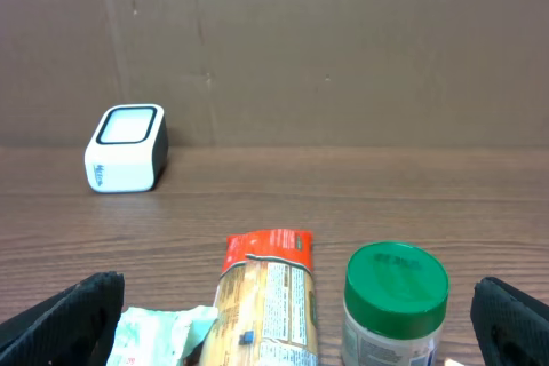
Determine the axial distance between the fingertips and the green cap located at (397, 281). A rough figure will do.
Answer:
approximately 11 centimetres
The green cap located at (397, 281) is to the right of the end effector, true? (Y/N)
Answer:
Y
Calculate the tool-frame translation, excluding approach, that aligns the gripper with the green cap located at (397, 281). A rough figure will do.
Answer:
6 centimetres right; 10 centimetres down
